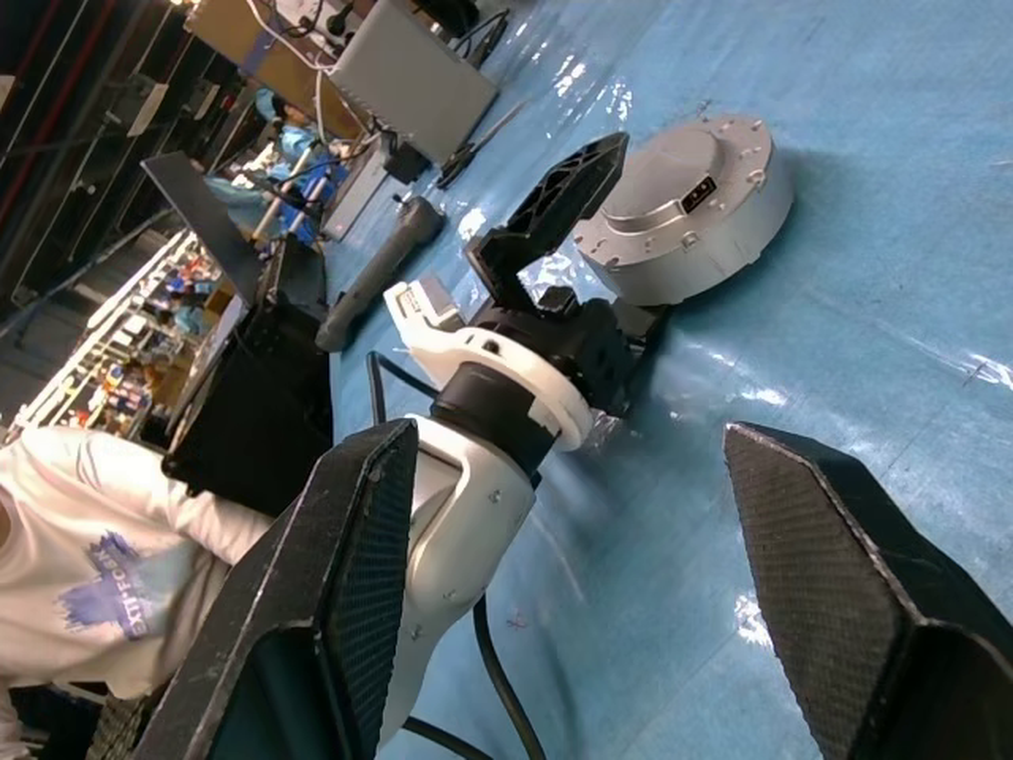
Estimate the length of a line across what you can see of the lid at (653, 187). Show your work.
Actual span ≈ 5.5 cm
Endpoints: (619, 229), (703, 130)
Apparent span = √((703 − 619)² + (229 − 130)²) = 130 px
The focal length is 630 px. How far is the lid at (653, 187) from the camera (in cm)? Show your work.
Distance from the camera = focal length × actual span / apparent span = 630 × 5.5 / 130 = 26.7 cm
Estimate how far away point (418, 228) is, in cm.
64.9
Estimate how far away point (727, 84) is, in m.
0.37
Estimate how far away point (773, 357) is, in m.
0.24
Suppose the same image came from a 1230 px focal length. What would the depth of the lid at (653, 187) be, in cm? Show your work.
Distance from the camera = focal length × actual span / apparent span = 1230 × 5.5 / 130 = 52.0 cm
